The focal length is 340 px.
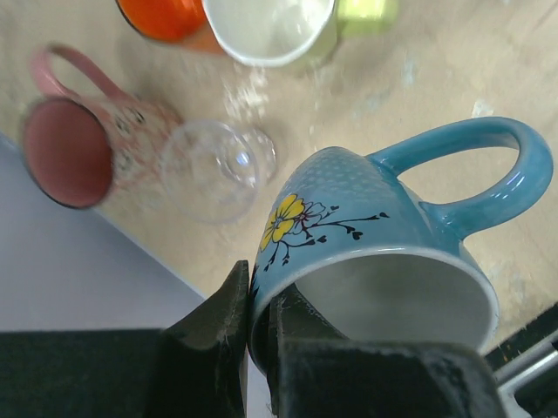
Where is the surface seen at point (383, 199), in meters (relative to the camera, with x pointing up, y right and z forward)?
(0.004, 0.031, 0.106)

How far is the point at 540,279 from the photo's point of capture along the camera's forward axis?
1.046ft

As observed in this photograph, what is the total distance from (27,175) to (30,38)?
0.541 feet

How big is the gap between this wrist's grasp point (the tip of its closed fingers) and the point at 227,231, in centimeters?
23.9

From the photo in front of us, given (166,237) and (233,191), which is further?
(166,237)

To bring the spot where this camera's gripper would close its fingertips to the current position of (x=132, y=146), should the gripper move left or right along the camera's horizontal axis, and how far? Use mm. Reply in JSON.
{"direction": "left", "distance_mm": 112}

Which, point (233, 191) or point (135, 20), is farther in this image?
point (233, 191)

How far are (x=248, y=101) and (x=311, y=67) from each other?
69mm

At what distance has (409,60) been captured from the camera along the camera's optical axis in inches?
11.45

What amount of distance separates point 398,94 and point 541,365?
1.013 ft

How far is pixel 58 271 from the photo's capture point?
1.196ft

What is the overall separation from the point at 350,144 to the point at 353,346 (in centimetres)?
30.5

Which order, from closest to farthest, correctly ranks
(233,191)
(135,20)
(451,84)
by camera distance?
(135,20)
(451,84)
(233,191)

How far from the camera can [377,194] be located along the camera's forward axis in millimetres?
109

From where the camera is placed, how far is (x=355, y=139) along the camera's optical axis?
32.0 cm

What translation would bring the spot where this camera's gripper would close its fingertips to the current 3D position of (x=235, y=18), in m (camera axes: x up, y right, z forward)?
(0.154, -0.023, 0.076)

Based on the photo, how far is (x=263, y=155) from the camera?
0.35 m

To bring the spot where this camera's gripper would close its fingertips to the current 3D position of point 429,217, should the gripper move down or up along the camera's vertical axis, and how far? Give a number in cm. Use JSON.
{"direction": "up", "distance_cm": 2.3}

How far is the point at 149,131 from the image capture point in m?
0.29

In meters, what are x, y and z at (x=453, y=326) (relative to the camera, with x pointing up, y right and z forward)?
(-0.043, 0.064, 0.126)

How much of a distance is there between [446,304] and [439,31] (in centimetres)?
24.9

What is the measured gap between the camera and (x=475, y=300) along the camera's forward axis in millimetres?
111

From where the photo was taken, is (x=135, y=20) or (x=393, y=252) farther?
(x=135, y=20)

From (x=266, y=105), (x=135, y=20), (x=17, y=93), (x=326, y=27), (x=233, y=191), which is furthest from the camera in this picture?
(x=17, y=93)

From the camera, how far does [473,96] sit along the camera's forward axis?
287 mm

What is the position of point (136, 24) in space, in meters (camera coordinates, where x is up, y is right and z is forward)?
(0.140, -0.110, 0.251)

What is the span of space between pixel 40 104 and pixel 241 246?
0.731 feet
